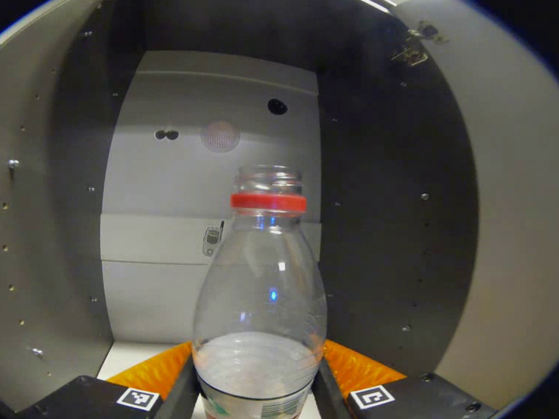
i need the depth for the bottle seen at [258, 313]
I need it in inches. Roughly 3.0 inches.
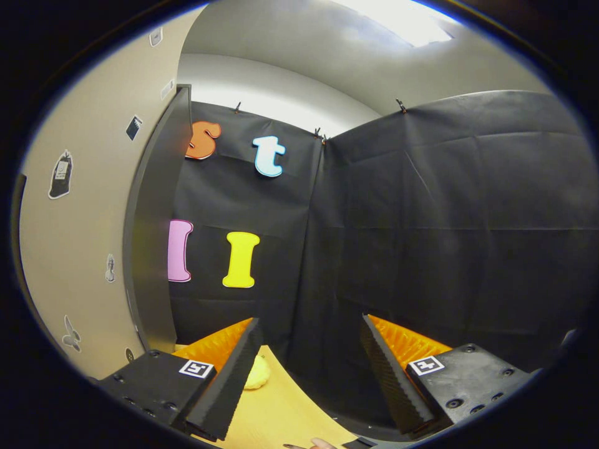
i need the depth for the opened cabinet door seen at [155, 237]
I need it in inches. Roughly 15.9 inches.
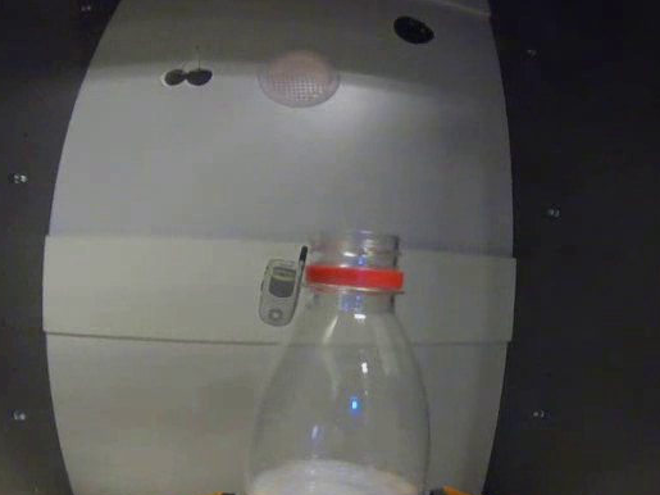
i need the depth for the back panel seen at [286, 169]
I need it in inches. Roughly 11.1 inches.
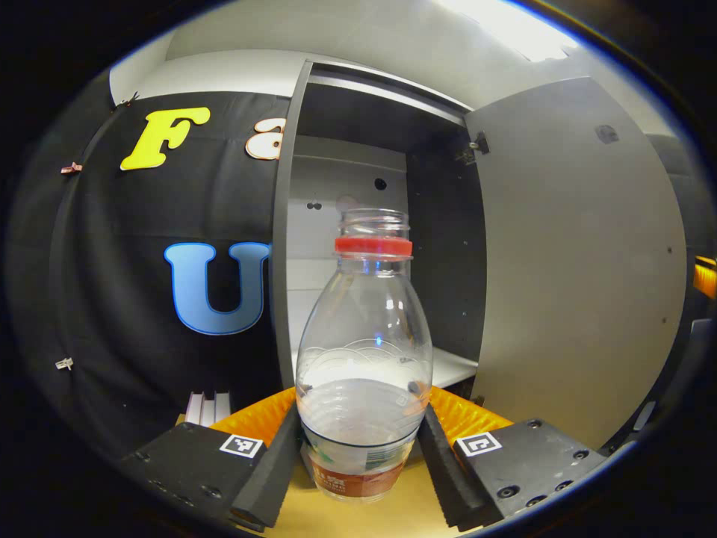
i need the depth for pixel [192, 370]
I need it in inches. Roughly 21.1 inches.
